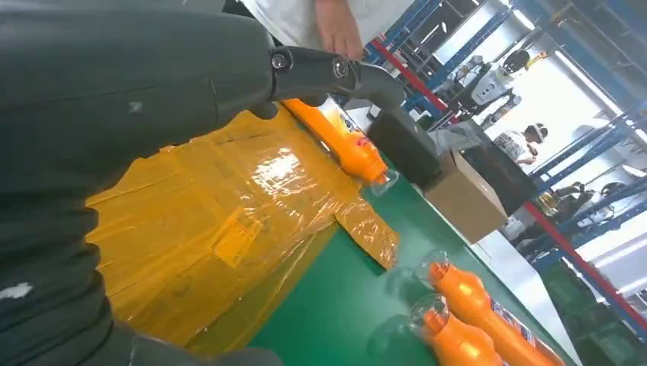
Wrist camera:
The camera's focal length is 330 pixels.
Seen from the camera, of point (x=487, y=223) and point (x=609, y=329) the further one is point (x=609, y=329).
In camera coordinates, point (x=495, y=223) has a depth of 0.92 meters.
In this photo, of point (x=357, y=153) and point (x=578, y=338), the one closer to the camera is point (x=357, y=153).
Point (x=578, y=338) and point (x=609, y=329) are 0.19 meters apart.
Point (x=620, y=332) is at a depth of 2.15 meters.
From where the picture was taken, point (x=581, y=332) is about 2.23 meters away.
A string stretched from point (x=620, y=332) to point (x=487, y=223) would measure 2.12 meters.
